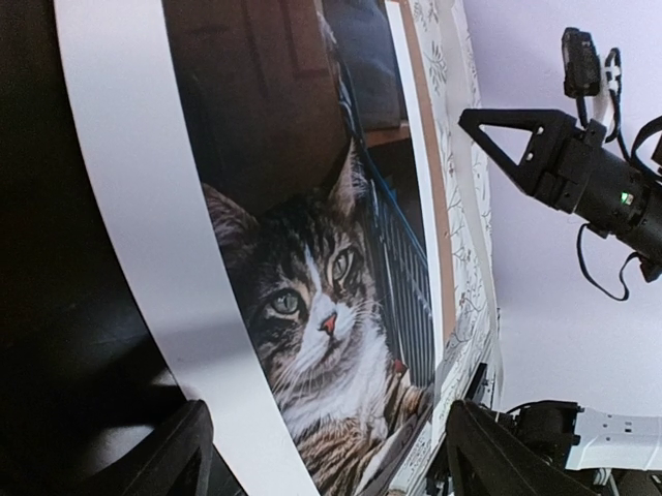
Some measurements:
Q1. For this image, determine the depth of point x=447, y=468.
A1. Measured from the camera, point x=447, y=468 is 34.4 cm away.

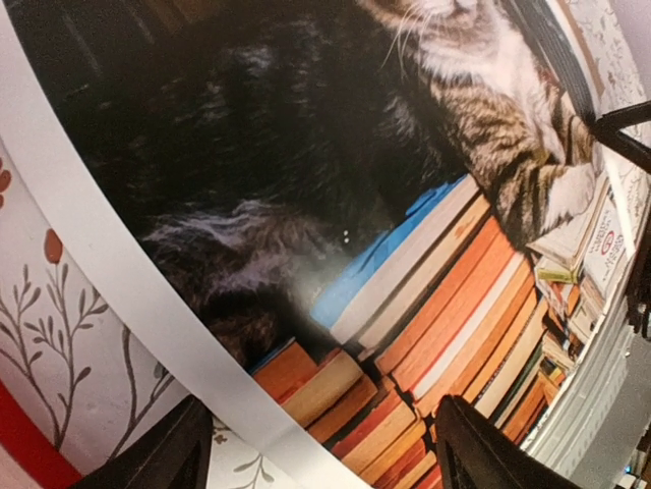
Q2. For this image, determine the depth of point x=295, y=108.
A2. Measured from the camera, point x=295, y=108 is 9.8 cm away.

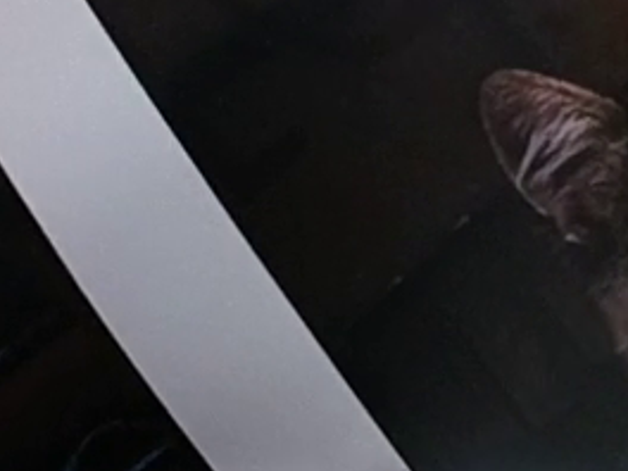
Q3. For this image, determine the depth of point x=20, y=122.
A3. Measured from the camera, point x=20, y=122 is 11.7 cm away.

